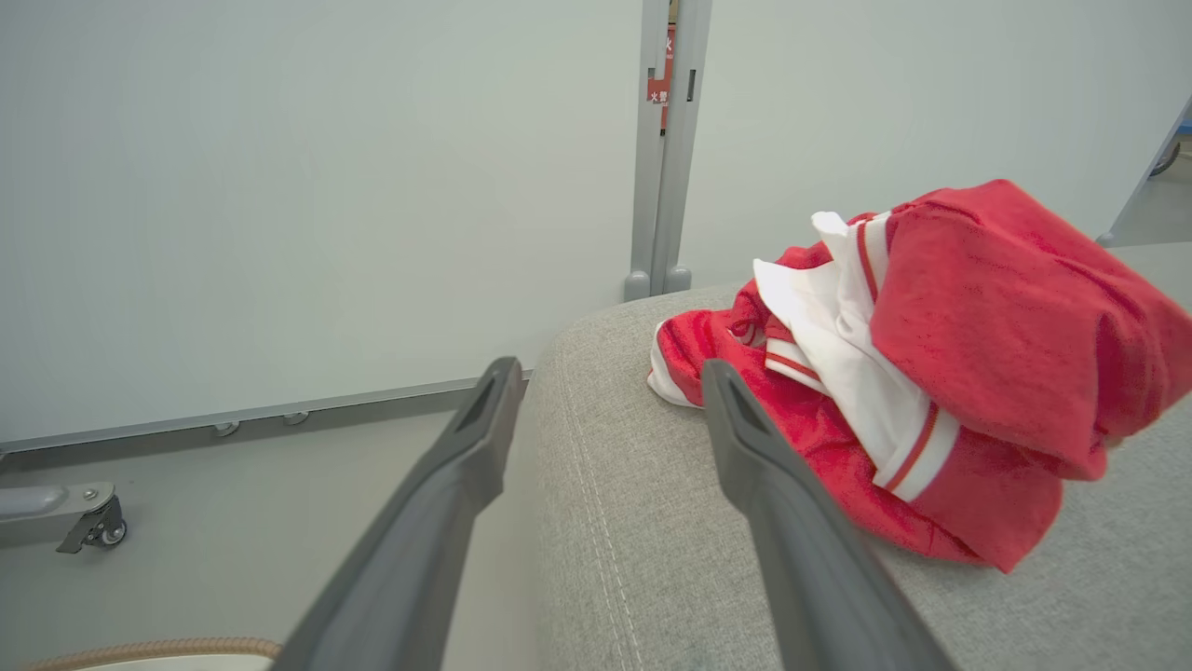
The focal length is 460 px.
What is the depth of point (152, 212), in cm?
48.9
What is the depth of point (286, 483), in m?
0.645
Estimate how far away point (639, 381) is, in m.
0.308
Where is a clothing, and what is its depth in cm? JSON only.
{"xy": [950, 343], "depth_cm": 15.2}
